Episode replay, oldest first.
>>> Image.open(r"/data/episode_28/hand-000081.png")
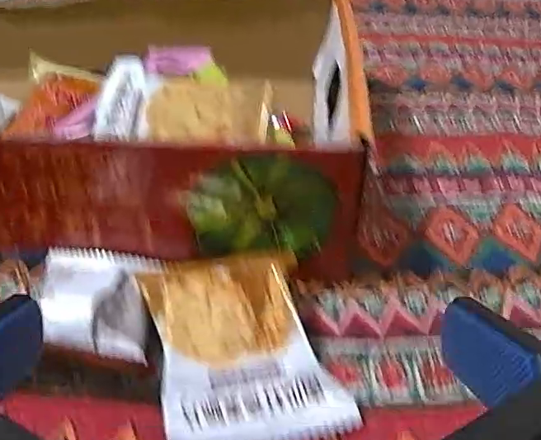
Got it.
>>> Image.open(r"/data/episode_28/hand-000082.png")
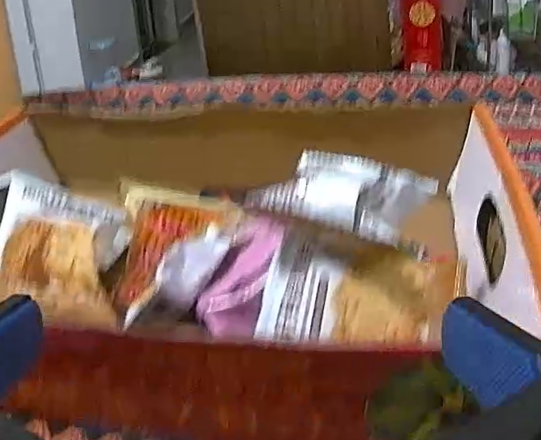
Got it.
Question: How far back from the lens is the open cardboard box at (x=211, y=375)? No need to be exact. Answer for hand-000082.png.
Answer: 21 centimetres

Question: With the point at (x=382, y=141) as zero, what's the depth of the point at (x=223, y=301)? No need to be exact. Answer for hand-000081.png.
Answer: -15 centimetres

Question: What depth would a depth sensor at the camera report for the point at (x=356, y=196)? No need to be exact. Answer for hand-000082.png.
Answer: 20 centimetres

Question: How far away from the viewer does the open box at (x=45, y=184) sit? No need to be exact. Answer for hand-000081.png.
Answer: 24 centimetres

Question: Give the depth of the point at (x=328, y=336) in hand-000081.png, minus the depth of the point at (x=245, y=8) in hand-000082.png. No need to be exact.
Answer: -86 centimetres

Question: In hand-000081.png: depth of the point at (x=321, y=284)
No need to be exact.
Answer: 26 centimetres

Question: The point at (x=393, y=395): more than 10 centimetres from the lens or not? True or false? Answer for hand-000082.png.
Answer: true

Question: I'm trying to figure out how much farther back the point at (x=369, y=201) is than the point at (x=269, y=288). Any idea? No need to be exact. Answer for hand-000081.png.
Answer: 9 centimetres

